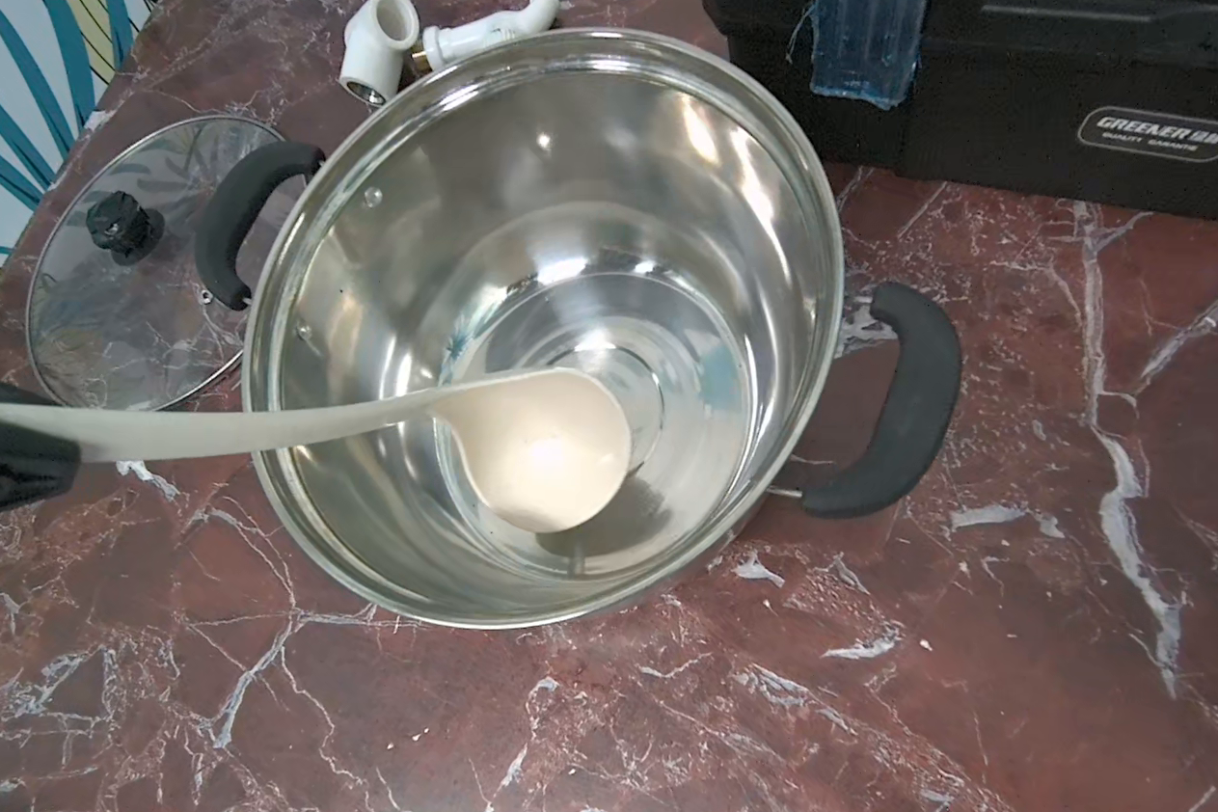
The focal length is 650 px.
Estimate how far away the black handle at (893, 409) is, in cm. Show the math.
True size ≈ 7.5 cm
Edges: (855, 516), (932, 302)
Apparent size = √((932 − 855)² + (516 − 302)²) = 227 px
Depth = focal length × true size ÷ apparent size = 650 × 7.5 ÷ 227 = 21.5 cm
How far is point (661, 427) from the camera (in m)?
0.368
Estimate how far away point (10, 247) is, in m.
0.584
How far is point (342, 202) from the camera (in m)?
0.321
